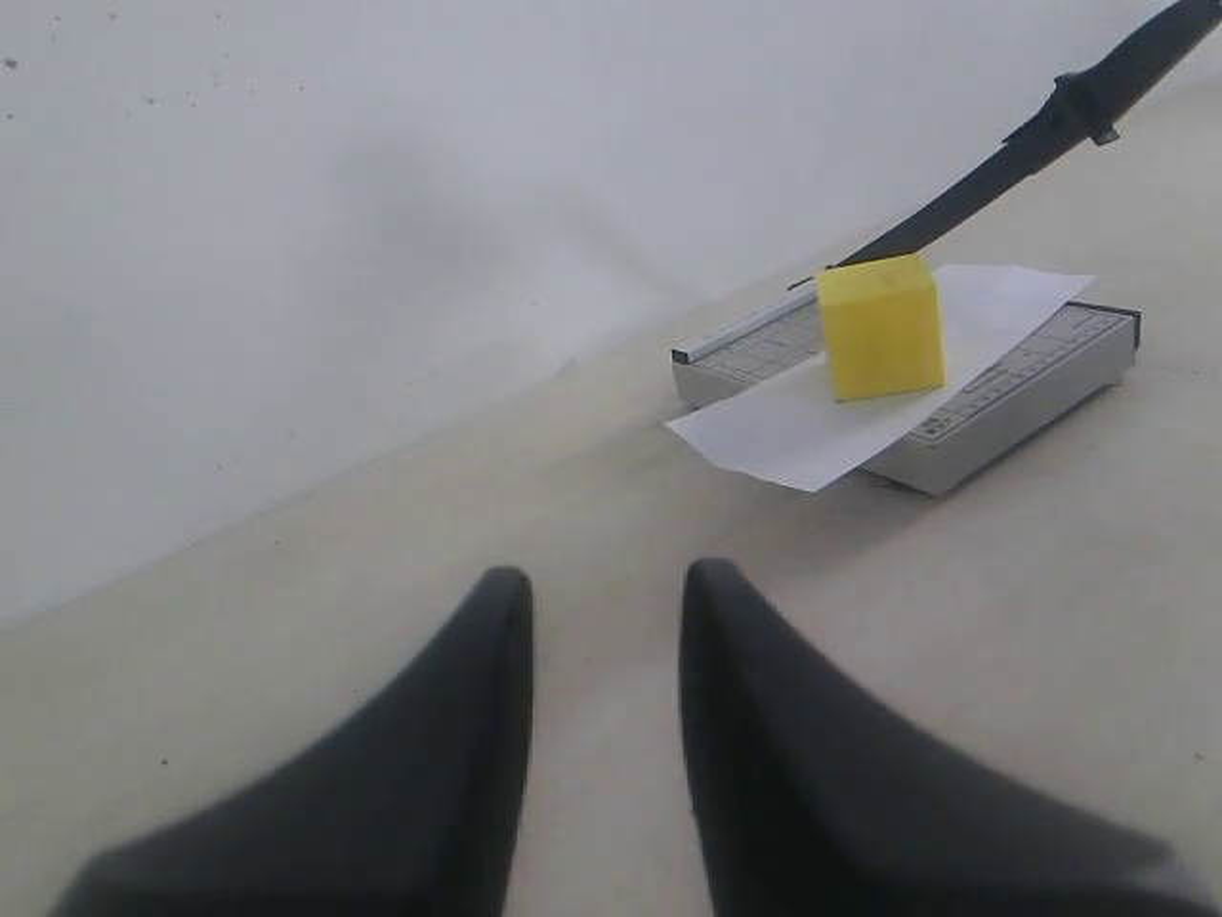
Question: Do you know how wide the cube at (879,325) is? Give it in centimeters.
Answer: Roughly 6 centimeters

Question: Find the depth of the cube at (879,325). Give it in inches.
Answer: Roughly 20 inches

